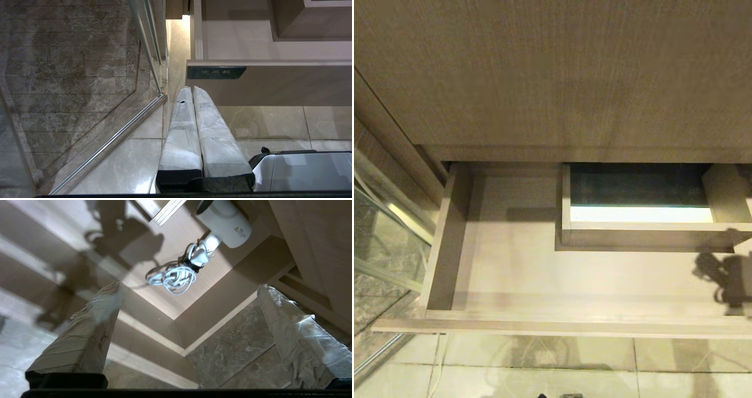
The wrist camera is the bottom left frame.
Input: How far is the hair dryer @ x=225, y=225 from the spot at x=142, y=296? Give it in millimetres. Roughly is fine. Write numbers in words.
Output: Two hundred sixty-seven millimetres
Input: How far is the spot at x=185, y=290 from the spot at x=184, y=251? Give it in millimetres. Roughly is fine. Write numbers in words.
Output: One hundred eight millimetres
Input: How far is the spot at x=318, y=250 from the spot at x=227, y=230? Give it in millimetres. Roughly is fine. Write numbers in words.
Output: One hundred ninety millimetres
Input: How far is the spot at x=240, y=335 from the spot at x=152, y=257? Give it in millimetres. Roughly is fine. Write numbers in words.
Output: Three hundred twenty millimetres
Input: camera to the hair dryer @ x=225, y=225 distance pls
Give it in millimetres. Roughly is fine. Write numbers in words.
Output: Three hundred seventy-six millimetres
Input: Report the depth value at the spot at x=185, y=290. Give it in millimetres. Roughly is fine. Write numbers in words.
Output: Four hundred ninety-five millimetres
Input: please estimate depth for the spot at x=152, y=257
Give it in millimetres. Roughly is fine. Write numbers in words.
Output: Four hundred thirty-three millimetres
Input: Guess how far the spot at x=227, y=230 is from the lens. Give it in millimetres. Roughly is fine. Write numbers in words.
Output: Three hundred eighty-four millimetres
